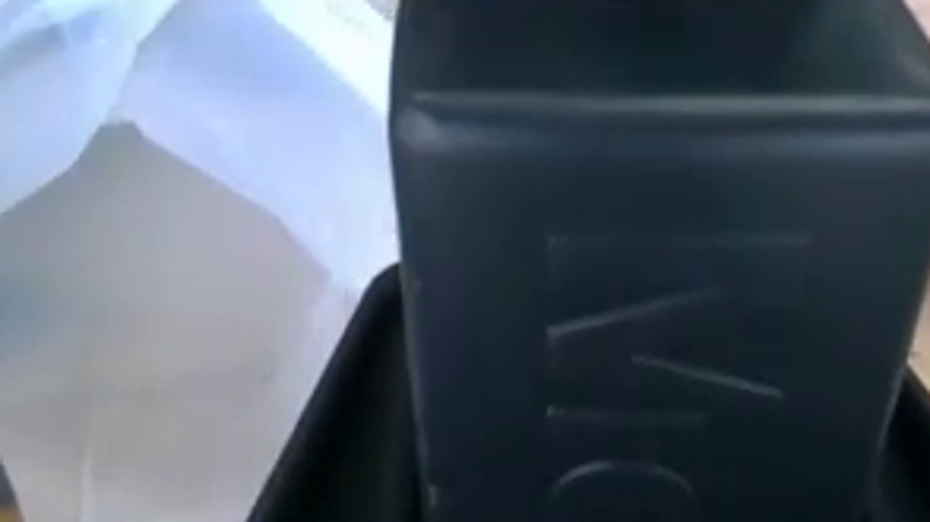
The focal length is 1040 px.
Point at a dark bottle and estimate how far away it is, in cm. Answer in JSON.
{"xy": [678, 115], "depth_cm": 5.9}
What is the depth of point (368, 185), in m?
0.248
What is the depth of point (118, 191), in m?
0.286
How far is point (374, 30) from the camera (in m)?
0.237
